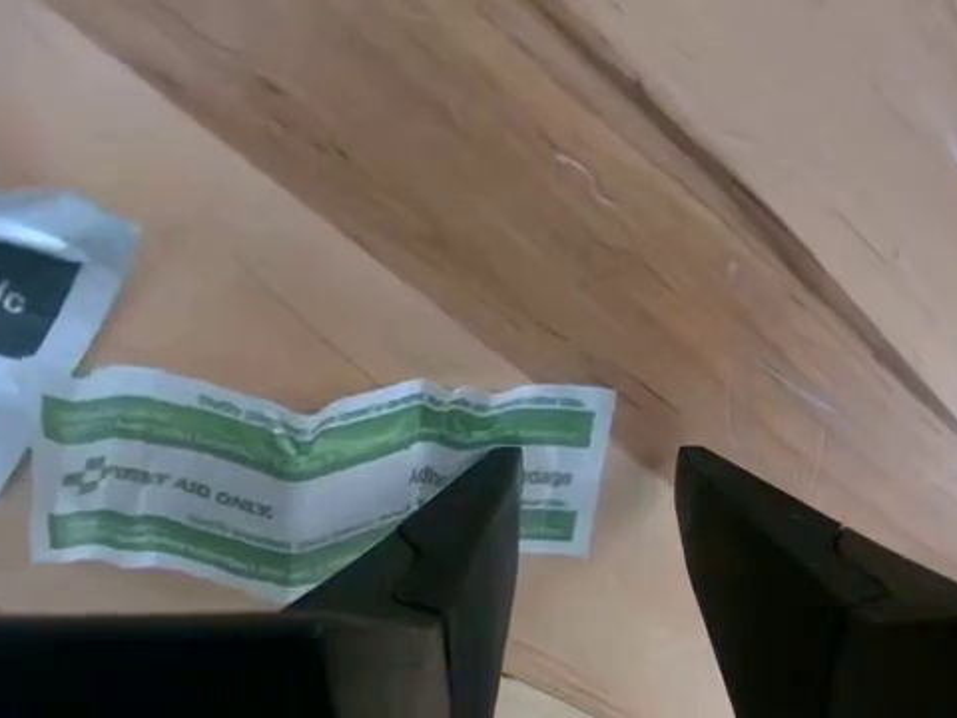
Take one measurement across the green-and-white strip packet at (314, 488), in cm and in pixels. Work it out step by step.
True span: about 8.4 cm
Opposite edges: (35, 477), (597, 501)
Span in pixels = sqrt((597 - 35)^2 + (501 - 477)^2) = 563 px
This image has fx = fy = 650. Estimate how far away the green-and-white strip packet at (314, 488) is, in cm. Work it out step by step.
Depth = focal length * true span / span in pixels = 650 * 8.4 / 563 = 9.7 cm
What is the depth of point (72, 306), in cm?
8.2
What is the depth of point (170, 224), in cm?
8.2
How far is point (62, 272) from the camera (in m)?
0.081
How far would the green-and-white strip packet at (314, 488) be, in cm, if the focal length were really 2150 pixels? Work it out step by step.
Depth = focal length * true span / span in pixels = 2150 * 8.4 / 563 = 32.1 cm
